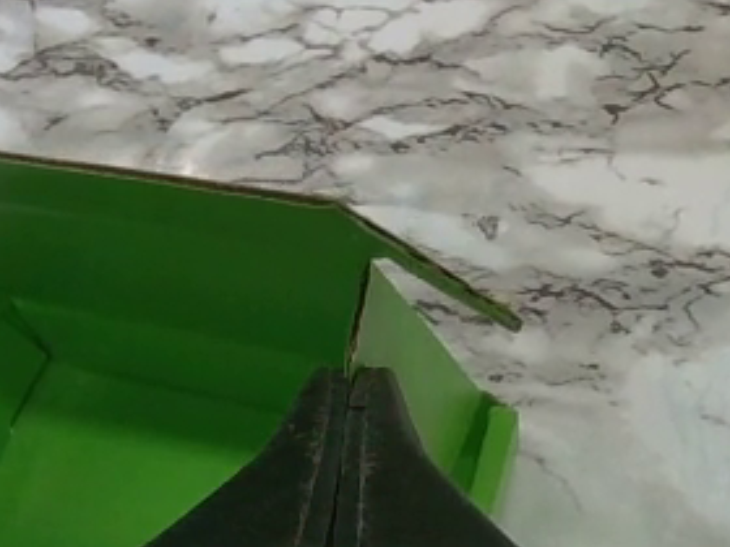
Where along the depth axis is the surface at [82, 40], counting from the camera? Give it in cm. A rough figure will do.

Roughly 30 centimeters from the viewpoint.

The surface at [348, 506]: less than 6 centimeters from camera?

no

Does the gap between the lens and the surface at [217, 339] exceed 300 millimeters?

no

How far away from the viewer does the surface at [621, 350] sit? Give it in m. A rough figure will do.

Approximately 0.23 meters.

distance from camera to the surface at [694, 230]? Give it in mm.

Roughly 235 millimeters from the viewpoint.

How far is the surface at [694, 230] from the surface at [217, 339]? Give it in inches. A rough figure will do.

About 4 inches, straight-line.

